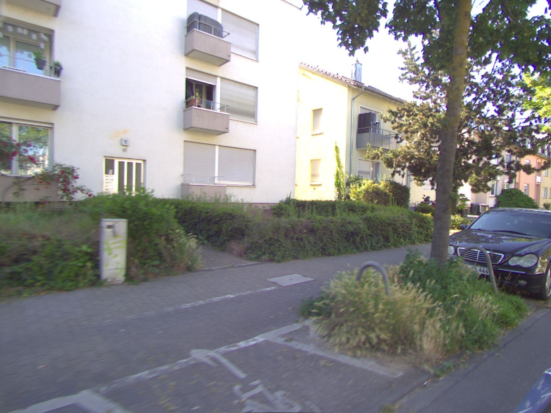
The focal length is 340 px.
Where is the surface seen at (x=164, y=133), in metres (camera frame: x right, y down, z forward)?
(-4.23, -2.70, 13.14)

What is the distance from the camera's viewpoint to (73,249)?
198 inches

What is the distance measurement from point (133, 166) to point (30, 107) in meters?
3.43

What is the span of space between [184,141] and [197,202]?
11.3 feet

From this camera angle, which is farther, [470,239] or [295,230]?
[295,230]

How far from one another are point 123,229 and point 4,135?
27.3ft

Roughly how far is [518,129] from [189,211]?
16913mm

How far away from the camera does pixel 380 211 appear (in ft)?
34.3

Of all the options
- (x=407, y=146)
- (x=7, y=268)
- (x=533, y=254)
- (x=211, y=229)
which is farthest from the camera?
(x=407, y=146)

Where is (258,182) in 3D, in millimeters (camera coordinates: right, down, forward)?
(-786, -1101, 16053)

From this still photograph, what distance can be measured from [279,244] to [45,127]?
886cm

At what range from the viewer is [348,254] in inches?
329

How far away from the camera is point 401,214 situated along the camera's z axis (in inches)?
424

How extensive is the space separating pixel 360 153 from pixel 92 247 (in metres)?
17.9

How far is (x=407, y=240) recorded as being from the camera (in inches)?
423

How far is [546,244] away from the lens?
5.52 m

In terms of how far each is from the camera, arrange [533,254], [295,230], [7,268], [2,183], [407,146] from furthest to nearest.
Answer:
[407,146] > [2,183] > [295,230] > [533,254] > [7,268]

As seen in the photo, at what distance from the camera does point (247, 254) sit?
7564mm

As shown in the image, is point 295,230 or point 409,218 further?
point 409,218

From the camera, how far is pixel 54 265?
4.97 metres

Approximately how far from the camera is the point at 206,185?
533 inches

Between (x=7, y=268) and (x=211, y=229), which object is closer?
(x=7, y=268)

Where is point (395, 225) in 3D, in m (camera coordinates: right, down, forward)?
(3.64, 0.55, 10.26)
